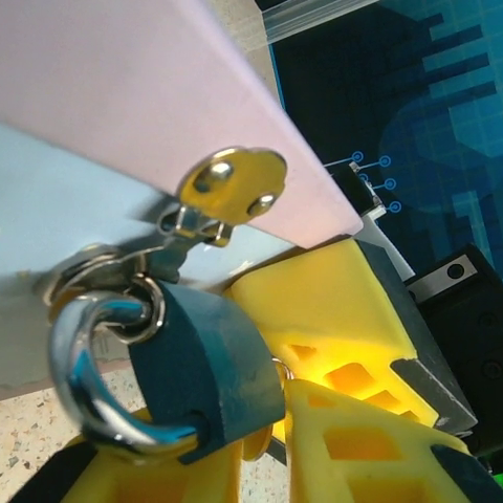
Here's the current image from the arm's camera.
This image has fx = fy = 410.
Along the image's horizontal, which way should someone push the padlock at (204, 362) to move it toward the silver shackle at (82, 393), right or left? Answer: Left
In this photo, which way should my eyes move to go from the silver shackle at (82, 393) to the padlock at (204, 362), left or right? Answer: Right
